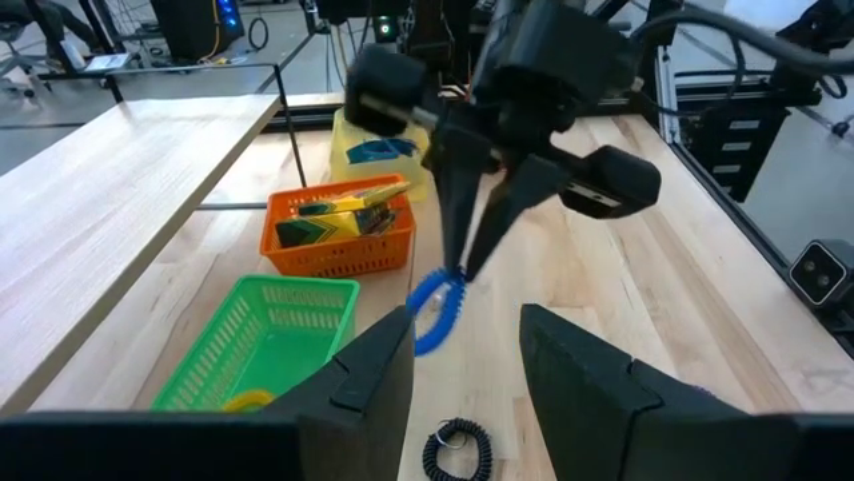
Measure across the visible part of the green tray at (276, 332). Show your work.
True span ≈ 9.6 cm
Edges: (255, 275), (255, 388)
Apparent span = 388 - 275 = 113 px
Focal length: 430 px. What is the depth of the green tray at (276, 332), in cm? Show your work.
Distance from the camera = focal length × true span / apparent span = 430 × 9.6 / 113 = 36.5 cm
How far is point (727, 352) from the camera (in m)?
0.36
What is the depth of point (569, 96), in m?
0.21
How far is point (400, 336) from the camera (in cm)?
8.5
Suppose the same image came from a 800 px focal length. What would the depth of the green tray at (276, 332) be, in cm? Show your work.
Distance from the camera = focal length × true span / apparent span = 800 × 9.6 / 113 = 68.0 cm
